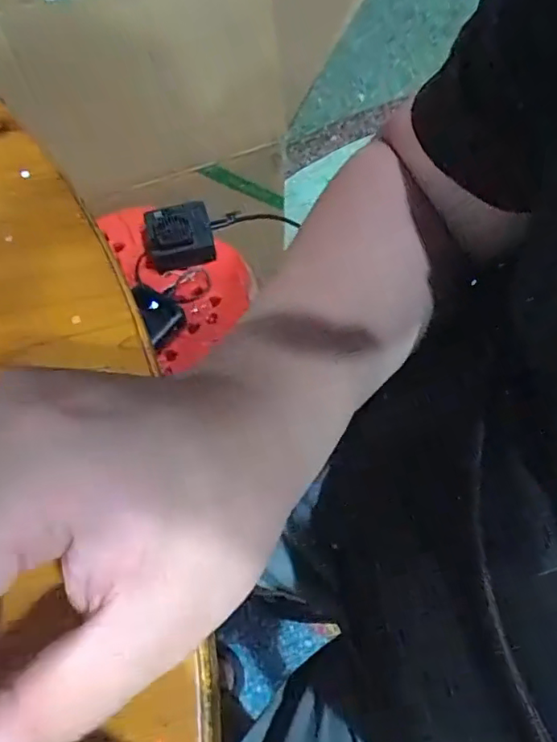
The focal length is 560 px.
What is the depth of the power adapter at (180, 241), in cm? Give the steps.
Opposite edges: (144, 244), (212, 229)
Physical size ≈ 8.5 cm
Apparent size = sqrt((212 - 144)^2 + (244 - 229)^2) = 70 px
Distance = focal length * physical size / apparent size = 560 * 8.5 / 70 = 68.0 cm
